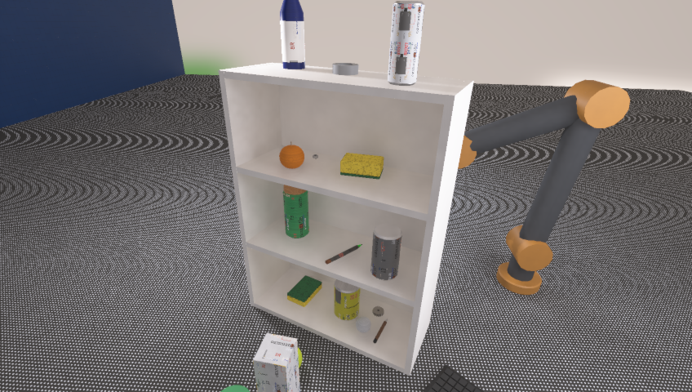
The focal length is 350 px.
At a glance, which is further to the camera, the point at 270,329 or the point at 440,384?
the point at 270,329

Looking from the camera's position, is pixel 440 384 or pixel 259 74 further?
pixel 440 384

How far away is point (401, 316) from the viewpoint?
3.312 feet

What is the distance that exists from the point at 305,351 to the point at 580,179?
187.4 cm

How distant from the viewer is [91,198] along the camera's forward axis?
1647 millimetres

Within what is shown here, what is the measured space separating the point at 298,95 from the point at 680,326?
50.84 inches

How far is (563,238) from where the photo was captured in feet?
4.690

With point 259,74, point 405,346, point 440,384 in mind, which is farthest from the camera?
point 405,346

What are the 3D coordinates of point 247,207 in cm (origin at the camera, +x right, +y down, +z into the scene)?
(-26.1, 3.1, 91.7)

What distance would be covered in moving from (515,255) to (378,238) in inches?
22.61

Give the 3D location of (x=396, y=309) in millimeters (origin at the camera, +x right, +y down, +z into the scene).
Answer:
(150, 339, 1035)

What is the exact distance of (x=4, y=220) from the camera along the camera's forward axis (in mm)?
1450

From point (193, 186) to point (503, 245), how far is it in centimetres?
148.9

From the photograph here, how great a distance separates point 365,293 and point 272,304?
0.286 m

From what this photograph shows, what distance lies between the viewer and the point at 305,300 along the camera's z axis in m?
1.027

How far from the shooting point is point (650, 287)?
3.832ft

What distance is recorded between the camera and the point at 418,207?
0.681m

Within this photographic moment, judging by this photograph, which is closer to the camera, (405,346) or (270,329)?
(405,346)

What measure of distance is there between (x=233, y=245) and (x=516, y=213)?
1.259m

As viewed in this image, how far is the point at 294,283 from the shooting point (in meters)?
1.124

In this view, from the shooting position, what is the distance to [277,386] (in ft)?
2.224

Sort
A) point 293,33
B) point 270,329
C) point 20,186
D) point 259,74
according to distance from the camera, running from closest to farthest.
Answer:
point 259,74 < point 293,33 < point 270,329 < point 20,186

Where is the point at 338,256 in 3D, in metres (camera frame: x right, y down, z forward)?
(-0.020, 0.153, 0.881)
